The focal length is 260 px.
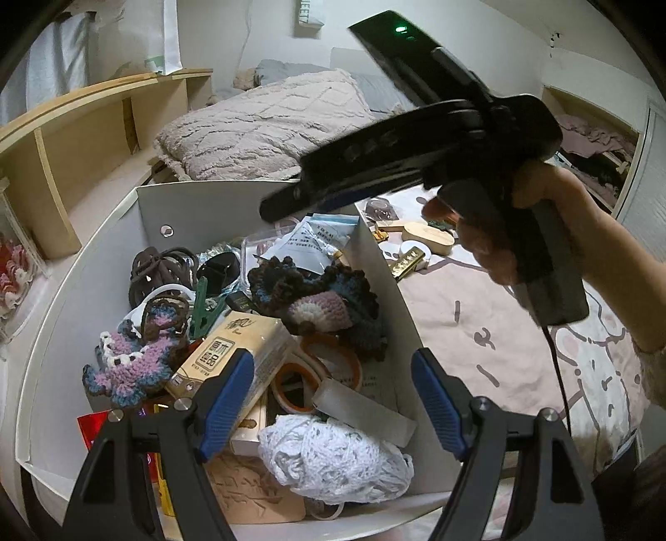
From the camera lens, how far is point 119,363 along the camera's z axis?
0.388 ft

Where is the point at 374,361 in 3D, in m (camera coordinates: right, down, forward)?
(0.031, 0.054, 0.177)

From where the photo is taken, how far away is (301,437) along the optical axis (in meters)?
0.107

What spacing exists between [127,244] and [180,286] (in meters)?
0.098

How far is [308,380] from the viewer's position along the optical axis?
15.7 cm

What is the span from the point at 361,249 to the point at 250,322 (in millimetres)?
132

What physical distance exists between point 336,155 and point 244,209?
0.706ft

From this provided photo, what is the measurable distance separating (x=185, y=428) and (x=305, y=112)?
735 millimetres

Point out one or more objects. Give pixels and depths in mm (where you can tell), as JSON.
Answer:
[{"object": "tissue pack", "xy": [233, 350]}, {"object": "container", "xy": [375, 258], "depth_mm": 211}, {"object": "bed", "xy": [479, 308], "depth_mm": 316}]

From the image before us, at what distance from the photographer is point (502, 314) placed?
31.0 centimetres

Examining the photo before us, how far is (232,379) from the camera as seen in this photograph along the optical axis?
0.092m

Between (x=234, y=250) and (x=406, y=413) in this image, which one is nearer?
(x=406, y=413)

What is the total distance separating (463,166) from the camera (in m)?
0.090

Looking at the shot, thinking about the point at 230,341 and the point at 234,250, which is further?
the point at 234,250

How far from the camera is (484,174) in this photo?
0.088 meters

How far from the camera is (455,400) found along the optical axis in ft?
0.246

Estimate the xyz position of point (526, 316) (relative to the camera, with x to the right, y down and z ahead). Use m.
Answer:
(0.301, 0.048, 0.306)

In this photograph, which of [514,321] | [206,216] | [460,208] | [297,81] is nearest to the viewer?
[460,208]
